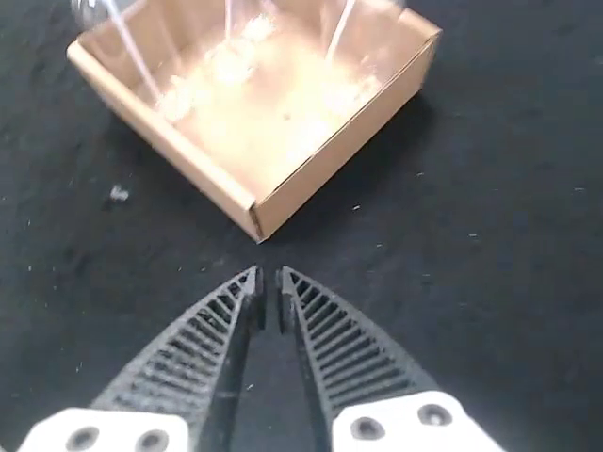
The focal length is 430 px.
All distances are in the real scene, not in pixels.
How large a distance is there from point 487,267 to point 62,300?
0.788ft

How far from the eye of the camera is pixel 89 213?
0.865ft

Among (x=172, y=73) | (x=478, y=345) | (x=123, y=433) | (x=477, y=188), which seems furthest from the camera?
(x=172, y=73)

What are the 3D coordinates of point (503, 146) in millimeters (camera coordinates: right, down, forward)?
(130, -47, 269)

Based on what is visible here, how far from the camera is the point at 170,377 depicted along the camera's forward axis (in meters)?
0.088

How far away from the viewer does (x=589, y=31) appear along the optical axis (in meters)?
0.301

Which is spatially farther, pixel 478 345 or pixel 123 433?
pixel 478 345

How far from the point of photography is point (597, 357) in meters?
0.219

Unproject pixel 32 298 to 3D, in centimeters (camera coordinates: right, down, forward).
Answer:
(-15.0, 4.5, 24.4)

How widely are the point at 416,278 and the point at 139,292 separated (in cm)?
15.7

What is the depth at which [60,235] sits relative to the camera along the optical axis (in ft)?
0.849

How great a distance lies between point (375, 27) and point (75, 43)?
17.8cm

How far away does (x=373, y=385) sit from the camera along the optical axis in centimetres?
8.8

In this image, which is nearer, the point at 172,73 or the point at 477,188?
the point at 477,188

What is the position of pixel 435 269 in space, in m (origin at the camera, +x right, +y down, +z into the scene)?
(0.079, 0.028, 0.241)

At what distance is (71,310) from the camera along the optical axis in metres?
0.241

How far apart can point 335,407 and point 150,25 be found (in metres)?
0.278

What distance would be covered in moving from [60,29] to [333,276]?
0.919 feet

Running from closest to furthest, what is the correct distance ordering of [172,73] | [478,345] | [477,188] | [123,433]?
[123,433] < [478,345] < [477,188] < [172,73]

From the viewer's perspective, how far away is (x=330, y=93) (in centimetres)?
28.7

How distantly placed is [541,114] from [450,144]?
6.4 cm

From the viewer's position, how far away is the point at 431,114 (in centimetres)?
28.1

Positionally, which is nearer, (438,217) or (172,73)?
(438,217)
